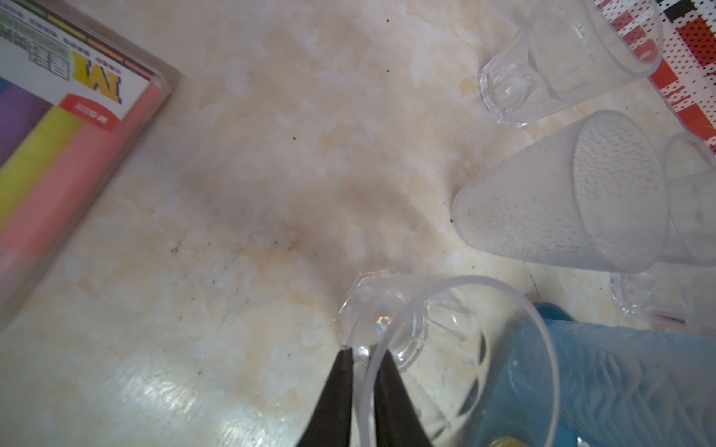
<question>Estimate depth: pixel [87, 47]. Report lengths in centimetres. No need to be exact. Tell me briefly.</question>
<answer>Pixel [87, 47] lies at roughly 12 cm from the camera.</answer>
<question>how far between pixel [87, 47] and pixel [77, 158]
Report lengths in centimetres. No need to be exact. Tell me briefly.</question>
<answer>The distance separating pixel [87, 47] and pixel [77, 158] is roughly 5 cm.</answer>
<question>what is distance of pixel [366, 266] to the camera
Report lengths in centimetres. No need to be exact. Tell me briefly.</question>
<answer>The depth of pixel [366, 266] is 18 cm.</answer>
<question>I'd like the distance from the camera to pixel [599, 275]. Report lengths in centimetres. No need to be exact. Tell me briefly.</question>
<answer>Pixel [599, 275] lies at roughly 26 cm from the camera.</answer>
